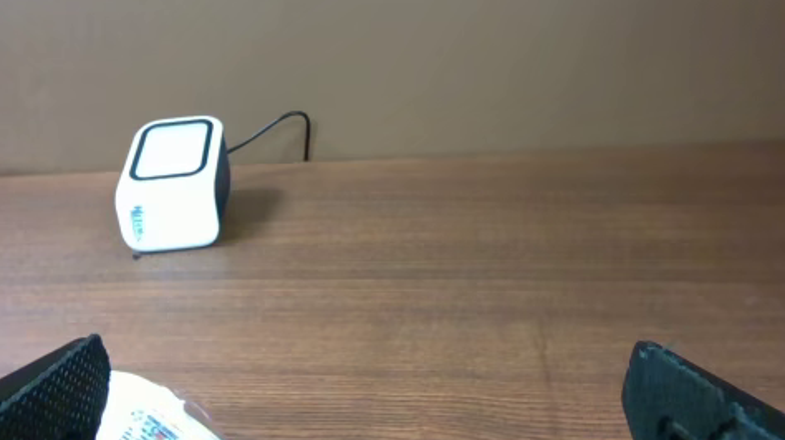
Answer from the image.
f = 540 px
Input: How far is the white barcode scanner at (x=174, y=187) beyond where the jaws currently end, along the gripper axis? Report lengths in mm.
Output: 349 millimetres.
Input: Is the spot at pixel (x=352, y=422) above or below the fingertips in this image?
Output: Below.
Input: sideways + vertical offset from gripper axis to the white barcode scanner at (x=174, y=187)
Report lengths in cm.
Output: Left 17.1 centimetres / down 14.0 centimetres.
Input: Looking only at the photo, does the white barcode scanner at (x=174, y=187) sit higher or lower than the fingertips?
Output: Higher.
